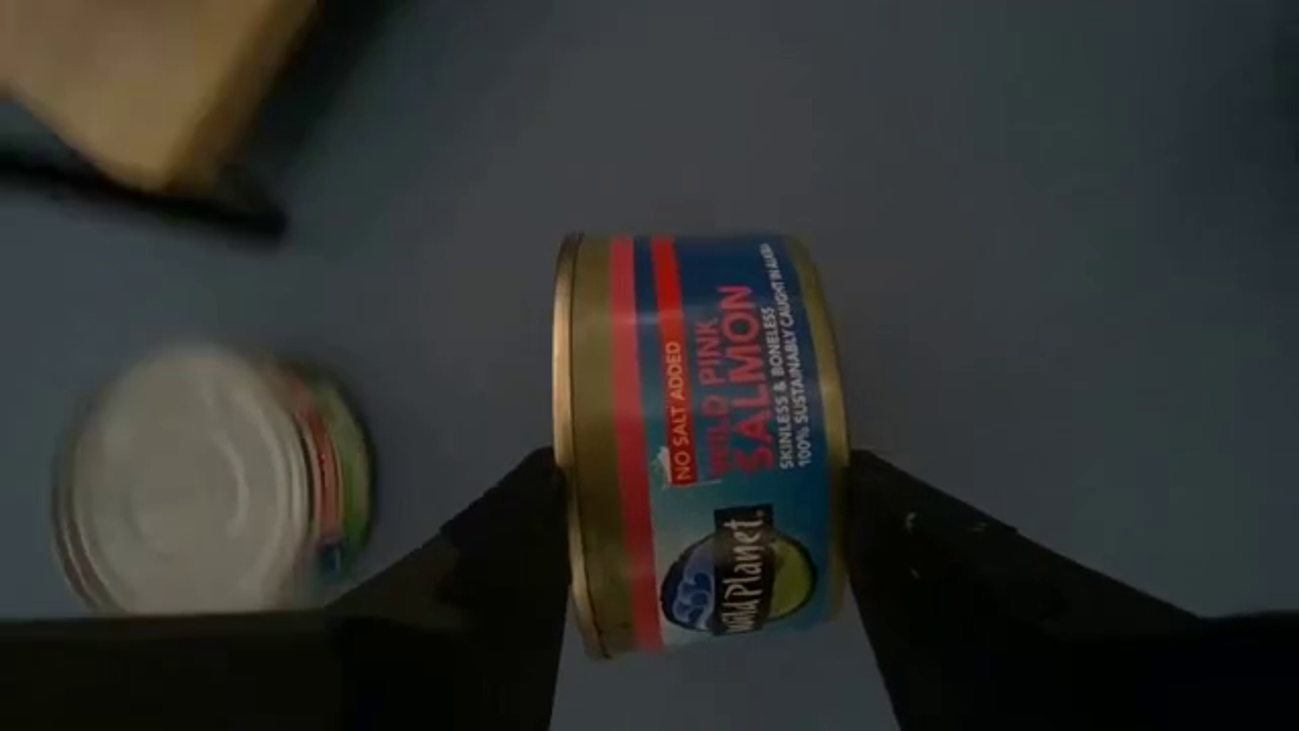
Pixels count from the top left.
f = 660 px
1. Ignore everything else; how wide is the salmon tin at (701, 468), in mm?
Around 45 mm, I'd say.
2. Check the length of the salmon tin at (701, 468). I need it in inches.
Probably 2.7 in.
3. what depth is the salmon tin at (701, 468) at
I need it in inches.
About 3.8 in.
